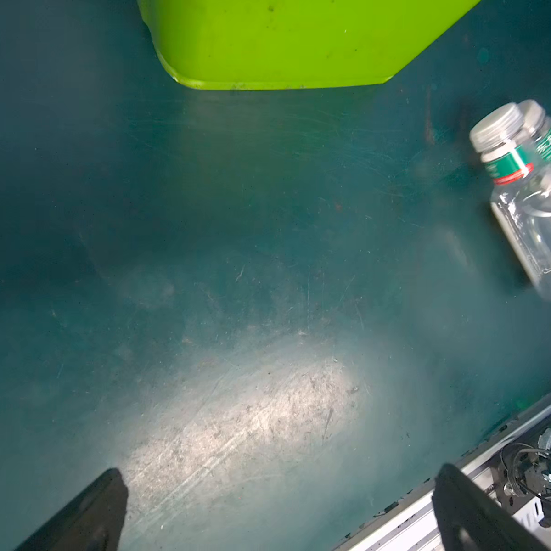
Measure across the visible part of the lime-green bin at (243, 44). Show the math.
Physical span ≈ 20.1 cm
Edge pixels: (154, 44), (428, 44)
Span in pixels = 428 - 154 = 274 px
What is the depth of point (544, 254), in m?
0.335
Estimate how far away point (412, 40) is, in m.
0.227
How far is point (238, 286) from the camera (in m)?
0.251
